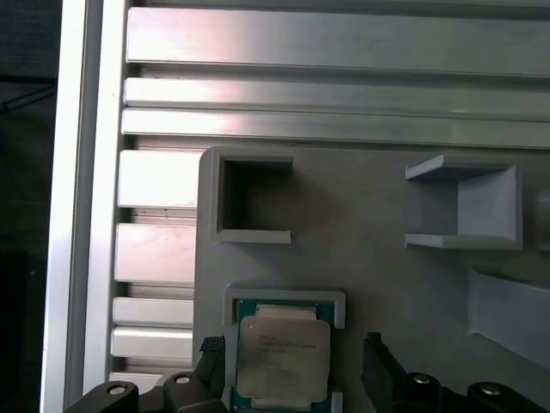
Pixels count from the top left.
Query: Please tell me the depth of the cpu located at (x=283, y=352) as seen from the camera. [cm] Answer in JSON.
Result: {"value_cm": 15.8}
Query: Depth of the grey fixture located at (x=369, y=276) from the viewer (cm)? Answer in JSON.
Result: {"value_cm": 17.5}
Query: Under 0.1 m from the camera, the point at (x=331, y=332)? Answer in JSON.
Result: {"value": false}
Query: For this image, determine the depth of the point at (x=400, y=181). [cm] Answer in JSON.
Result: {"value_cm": 17.7}
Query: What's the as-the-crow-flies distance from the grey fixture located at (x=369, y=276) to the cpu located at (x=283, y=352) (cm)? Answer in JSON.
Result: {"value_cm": 5.8}
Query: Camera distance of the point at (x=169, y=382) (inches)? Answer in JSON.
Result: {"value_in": 4.0}
